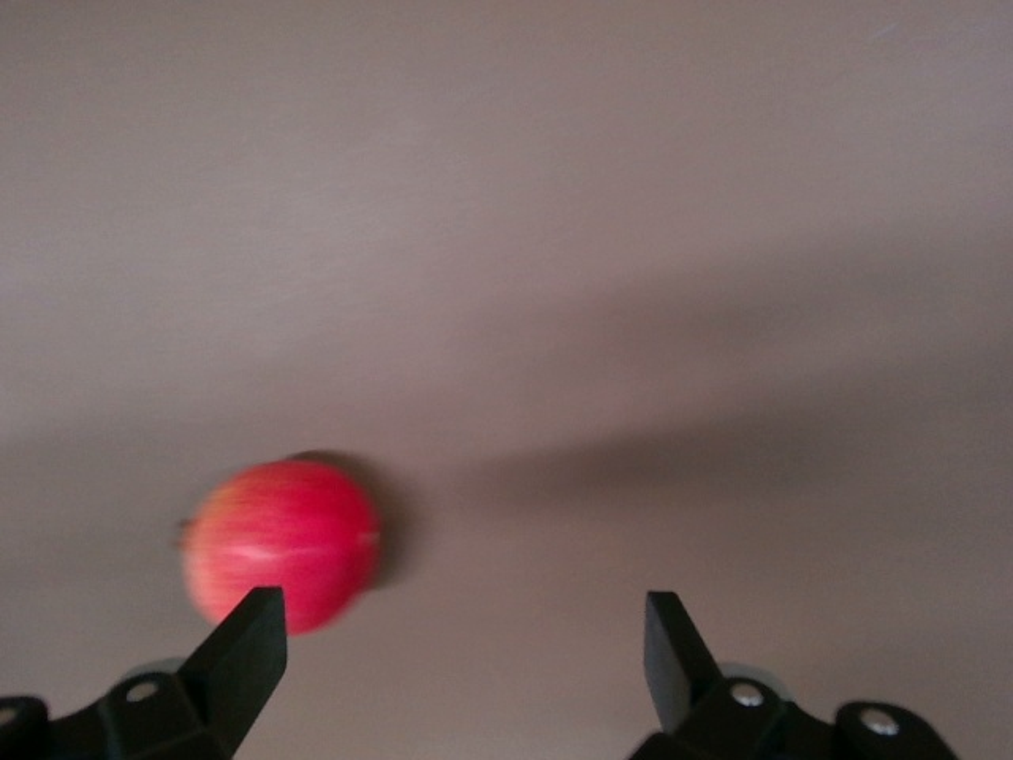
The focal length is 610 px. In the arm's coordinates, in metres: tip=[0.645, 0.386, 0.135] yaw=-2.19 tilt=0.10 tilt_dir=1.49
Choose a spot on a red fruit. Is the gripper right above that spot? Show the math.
Red fruit: at (284, 542)
Spot straight below the gripper: (510, 457)
Offset right in the picture ≈ -0.086 m
Offset up in the picture ≈ -0.019 m
Picture right, in the arm's axes = (cos(yaw), sin(yaw)) = (cos(-2.19), sin(-2.19)) = (-0.580, -0.814)
Picture up, in the arm's axes = (-sin(yaw), cos(yaw)) = (0.814, -0.580)
Move = offset right × picture right + offset up × picture up = -0.086 × (-0.580, -0.814) + (-0.019) × (0.814, -0.580) = (0.034, 0.081) m
Target = tip + move = (0.645, 0.386) + (0.034, 0.081) = (0.679, 0.467) m
Distance to move = √(0.034² + 0.081²) = 0.088 m
Lined up (within 0.02 m)? 0.088 ≥ 0.02, so no
